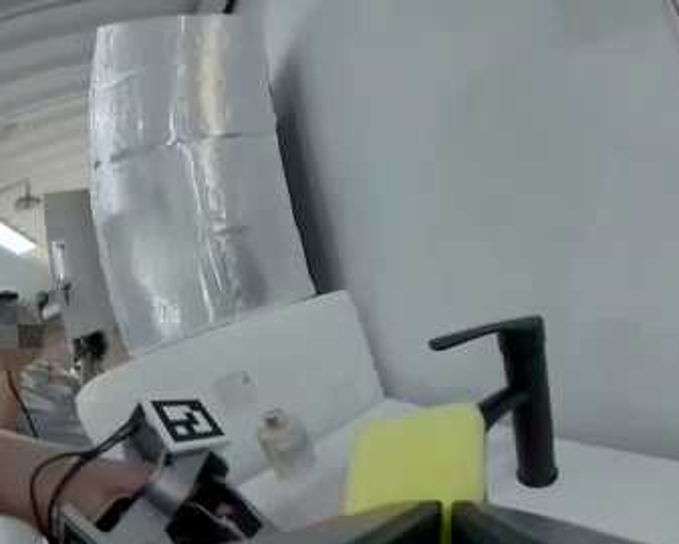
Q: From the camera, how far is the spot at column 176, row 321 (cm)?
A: 53.5 centimetres.
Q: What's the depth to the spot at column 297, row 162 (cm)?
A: 77.8 centimetres.
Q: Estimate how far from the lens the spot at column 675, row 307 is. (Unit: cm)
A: 16.2 centimetres.
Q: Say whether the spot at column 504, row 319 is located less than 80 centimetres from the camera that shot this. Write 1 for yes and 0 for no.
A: 1
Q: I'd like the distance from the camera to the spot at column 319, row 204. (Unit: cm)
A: 70.6 centimetres.
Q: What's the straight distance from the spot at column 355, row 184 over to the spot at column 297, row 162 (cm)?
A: 25.7 centimetres.
